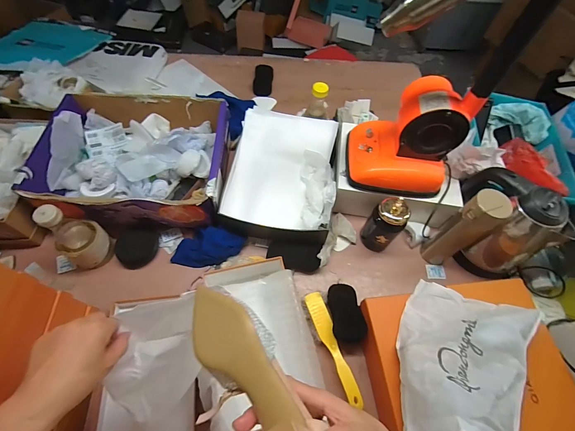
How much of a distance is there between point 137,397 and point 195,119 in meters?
0.67

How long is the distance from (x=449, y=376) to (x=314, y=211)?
39.5 cm

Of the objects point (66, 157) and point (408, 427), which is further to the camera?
point (66, 157)

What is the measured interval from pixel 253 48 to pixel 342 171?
1.87 m

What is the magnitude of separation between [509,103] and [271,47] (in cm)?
185.6

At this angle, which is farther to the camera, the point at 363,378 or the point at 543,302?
the point at 543,302

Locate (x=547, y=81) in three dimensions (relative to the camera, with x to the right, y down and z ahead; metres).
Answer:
(1.165, -0.601, 1.316)

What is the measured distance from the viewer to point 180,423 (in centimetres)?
56.1

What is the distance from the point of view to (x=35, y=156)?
66.3 cm

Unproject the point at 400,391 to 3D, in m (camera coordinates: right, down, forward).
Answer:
(0.187, 0.292, 0.487)

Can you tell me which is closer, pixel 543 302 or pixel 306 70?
pixel 543 302

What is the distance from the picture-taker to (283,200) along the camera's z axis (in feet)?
2.45

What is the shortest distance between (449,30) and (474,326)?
237.8 cm

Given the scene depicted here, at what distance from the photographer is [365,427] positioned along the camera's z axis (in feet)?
0.92

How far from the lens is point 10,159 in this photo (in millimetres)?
629

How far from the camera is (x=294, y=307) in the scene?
22.42 inches

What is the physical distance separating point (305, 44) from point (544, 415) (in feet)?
7.84

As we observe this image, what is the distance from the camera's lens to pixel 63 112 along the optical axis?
28.28 inches

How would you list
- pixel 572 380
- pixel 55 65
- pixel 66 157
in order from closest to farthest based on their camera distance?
pixel 572 380 → pixel 66 157 → pixel 55 65

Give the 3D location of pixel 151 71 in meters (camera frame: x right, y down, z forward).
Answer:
(-0.459, -0.486, 0.990)

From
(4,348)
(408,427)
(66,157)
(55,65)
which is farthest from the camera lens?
(55,65)

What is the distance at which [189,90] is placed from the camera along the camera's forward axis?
0.98 m

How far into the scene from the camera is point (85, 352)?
0.32 m
